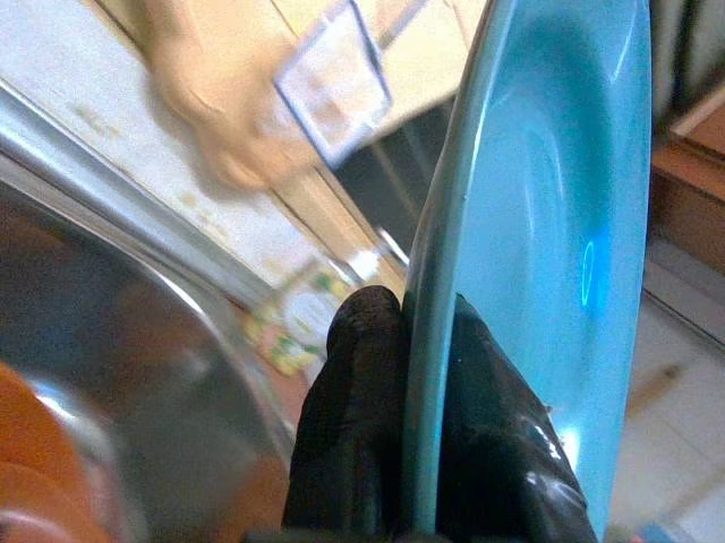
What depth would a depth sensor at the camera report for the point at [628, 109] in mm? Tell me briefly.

The depth is 175 millimeters.

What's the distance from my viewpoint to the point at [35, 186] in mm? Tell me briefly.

305 millimeters, roughly.

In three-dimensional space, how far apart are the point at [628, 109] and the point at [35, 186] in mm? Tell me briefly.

Around 349 millimeters.

